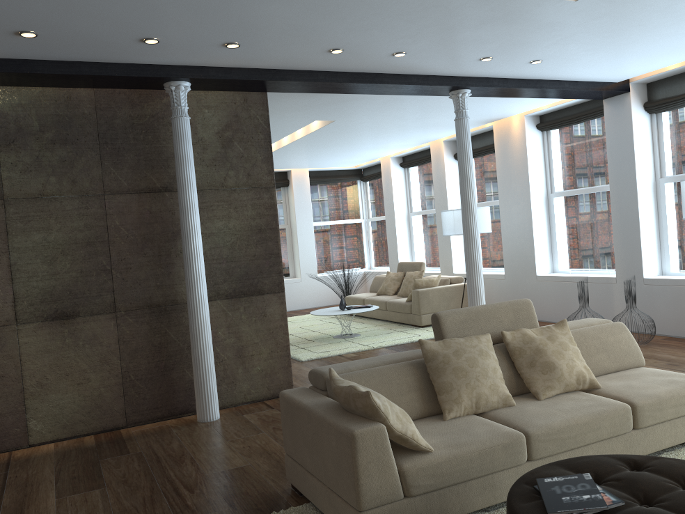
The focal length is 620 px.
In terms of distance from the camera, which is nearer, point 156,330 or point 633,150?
point 156,330

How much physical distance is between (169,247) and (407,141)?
601 cm

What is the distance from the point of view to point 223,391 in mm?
5639

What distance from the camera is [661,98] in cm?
729

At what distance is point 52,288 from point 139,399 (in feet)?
3.90

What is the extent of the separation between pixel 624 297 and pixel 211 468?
5.70m

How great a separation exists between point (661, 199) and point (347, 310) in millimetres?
4304

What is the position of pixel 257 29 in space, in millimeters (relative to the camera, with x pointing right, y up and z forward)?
(-608, 1620, 4395)

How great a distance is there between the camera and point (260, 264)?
5804mm

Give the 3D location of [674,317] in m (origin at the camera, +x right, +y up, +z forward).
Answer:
(3.80, -0.70, 7.10)

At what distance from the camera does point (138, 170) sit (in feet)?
17.5

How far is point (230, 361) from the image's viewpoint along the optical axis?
5.67m

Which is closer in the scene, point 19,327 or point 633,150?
point 19,327

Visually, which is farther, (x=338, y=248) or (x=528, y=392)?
(x=338, y=248)

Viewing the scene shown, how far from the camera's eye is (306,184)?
43.7 feet

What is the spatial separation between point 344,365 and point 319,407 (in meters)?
0.50

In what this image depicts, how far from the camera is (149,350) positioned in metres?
5.36

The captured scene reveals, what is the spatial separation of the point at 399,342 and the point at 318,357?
117cm

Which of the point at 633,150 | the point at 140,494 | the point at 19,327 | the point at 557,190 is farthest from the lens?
the point at 557,190

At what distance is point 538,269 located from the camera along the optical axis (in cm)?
904

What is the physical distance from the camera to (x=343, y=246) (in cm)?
1406

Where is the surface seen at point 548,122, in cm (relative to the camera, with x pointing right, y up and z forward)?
(294, 191, 884)

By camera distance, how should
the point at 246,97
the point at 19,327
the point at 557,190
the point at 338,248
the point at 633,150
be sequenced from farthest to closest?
the point at 338,248 → the point at 557,190 → the point at 633,150 → the point at 246,97 → the point at 19,327
